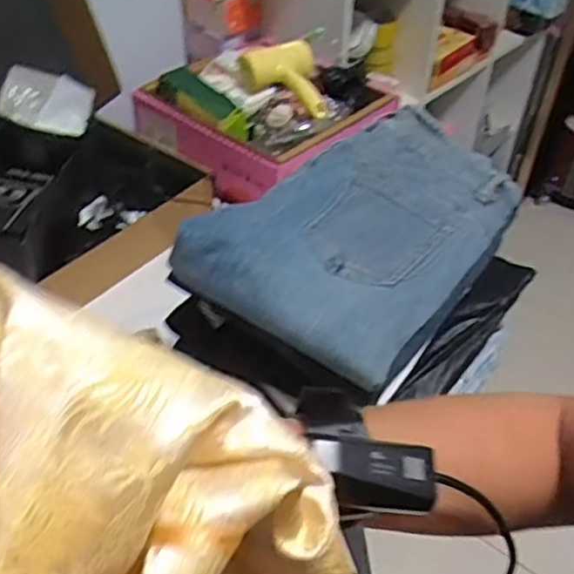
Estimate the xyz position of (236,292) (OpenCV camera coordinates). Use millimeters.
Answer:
(-45, 5, 595)

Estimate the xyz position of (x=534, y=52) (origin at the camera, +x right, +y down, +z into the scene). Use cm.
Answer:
(72.0, -68.0, 195.3)

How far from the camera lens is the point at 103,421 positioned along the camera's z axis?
0.713 ft

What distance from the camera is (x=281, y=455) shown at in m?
0.267

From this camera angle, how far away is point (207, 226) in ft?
2.026

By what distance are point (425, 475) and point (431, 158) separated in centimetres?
46.6

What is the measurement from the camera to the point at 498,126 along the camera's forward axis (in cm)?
205.2

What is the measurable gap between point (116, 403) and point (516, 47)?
1880mm

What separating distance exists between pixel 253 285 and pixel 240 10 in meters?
0.817

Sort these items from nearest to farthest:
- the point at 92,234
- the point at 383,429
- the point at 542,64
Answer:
the point at 383,429 < the point at 92,234 < the point at 542,64

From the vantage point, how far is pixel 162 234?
923mm

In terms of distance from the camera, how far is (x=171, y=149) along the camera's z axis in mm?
1104

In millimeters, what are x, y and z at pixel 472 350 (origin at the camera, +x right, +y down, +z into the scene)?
(206, 71, 731)

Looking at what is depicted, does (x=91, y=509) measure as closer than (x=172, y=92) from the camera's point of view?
Yes

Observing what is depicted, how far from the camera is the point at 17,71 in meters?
0.841

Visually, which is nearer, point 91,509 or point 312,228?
point 91,509

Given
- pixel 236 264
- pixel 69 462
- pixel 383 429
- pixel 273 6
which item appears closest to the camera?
pixel 69 462

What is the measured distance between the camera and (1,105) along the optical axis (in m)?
0.826

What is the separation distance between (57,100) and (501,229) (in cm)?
55.8

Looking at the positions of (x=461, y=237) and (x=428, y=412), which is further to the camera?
(x=461, y=237)

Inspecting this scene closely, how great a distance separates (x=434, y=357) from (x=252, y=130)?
0.535 meters

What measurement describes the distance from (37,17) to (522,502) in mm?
925

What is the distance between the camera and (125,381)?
0.738 ft
